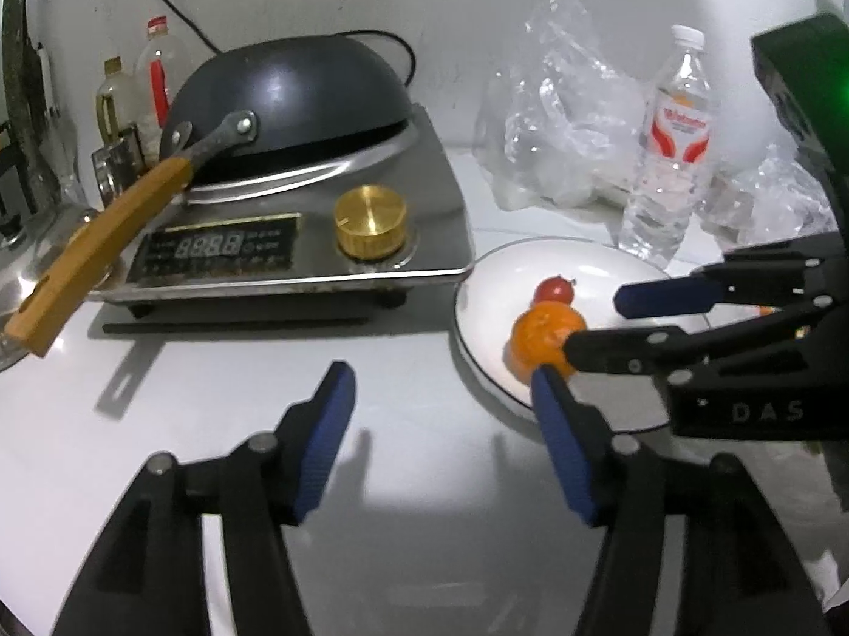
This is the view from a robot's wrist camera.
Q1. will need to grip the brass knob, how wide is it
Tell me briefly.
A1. Somewhere near 0.037 metres.

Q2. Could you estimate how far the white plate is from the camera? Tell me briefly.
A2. 0.256 metres or so.

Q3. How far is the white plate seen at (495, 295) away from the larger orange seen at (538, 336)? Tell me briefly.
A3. Straight line: 0.074 metres.

